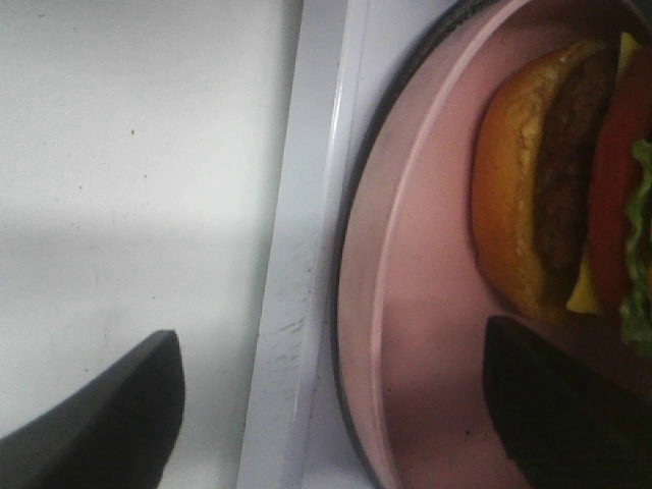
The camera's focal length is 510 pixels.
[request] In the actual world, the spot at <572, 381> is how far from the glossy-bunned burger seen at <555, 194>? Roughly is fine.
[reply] 9 centimetres
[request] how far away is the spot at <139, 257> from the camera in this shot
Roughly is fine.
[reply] 18 centimetres
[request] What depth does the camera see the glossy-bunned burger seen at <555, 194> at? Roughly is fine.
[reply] 17 centimetres
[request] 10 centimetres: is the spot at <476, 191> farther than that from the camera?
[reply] yep
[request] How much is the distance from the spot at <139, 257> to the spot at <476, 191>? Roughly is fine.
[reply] 12 centimetres
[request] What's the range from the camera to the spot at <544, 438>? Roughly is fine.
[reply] 9 centimetres
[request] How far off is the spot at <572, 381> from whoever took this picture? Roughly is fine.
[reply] 9 centimetres
